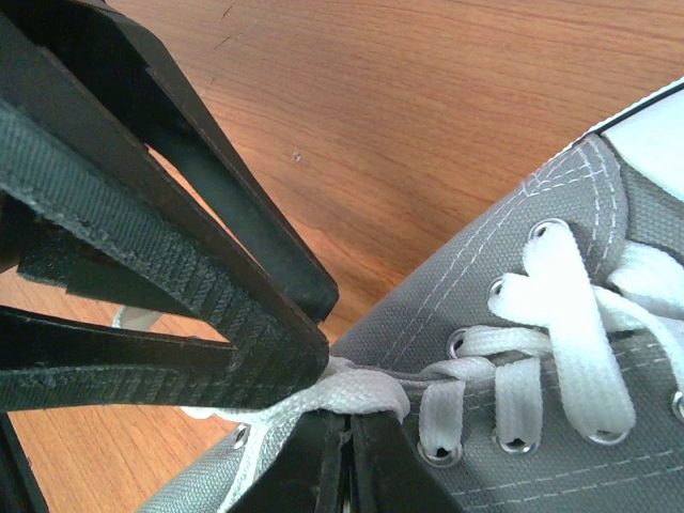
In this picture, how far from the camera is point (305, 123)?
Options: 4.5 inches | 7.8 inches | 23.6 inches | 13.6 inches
7.8 inches

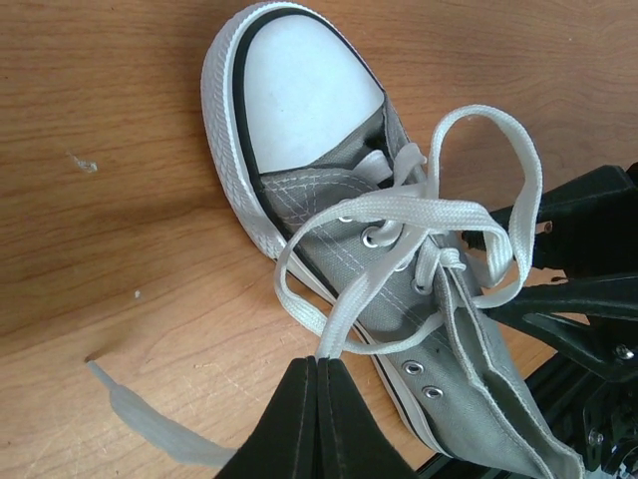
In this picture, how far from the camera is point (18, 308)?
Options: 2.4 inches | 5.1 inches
5.1 inches

